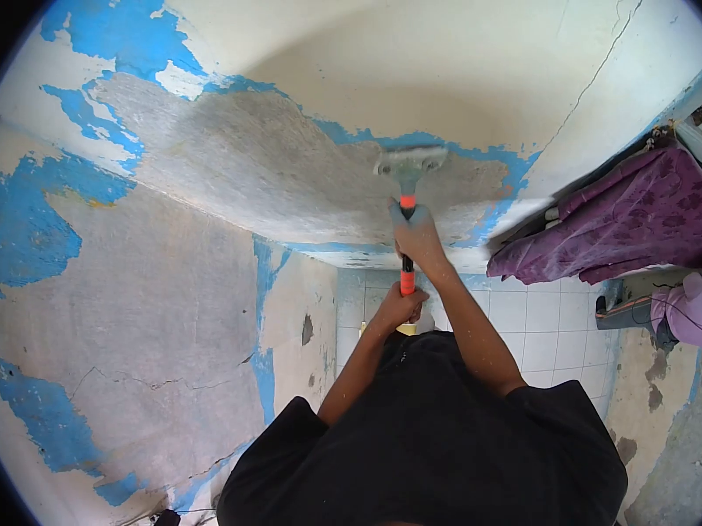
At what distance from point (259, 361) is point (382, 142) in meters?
0.923

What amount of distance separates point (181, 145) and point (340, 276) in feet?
5.255

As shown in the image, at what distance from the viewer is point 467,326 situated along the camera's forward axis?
362 millimetres

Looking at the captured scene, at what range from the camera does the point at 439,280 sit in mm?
362

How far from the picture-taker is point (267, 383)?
100.0 cm

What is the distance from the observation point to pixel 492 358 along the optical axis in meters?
0.353

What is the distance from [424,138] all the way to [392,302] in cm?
28.1

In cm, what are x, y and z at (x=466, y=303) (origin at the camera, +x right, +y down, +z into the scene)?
(16.6, 5.7, 36.2)

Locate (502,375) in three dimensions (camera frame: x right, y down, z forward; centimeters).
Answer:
(23.1, 17.4, 34.3)

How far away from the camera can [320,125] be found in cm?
30.8

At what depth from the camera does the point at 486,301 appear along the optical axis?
5.739ft

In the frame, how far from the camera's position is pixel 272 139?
34.5 centimetres

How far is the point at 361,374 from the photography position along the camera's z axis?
442 mm

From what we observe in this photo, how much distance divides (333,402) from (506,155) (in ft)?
1.578

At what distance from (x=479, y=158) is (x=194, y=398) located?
0.875m

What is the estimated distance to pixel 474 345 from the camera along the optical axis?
0.359 m

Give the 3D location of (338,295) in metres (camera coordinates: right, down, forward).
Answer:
(-0.094, 0.236, 1.939)

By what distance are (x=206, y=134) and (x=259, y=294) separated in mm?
764
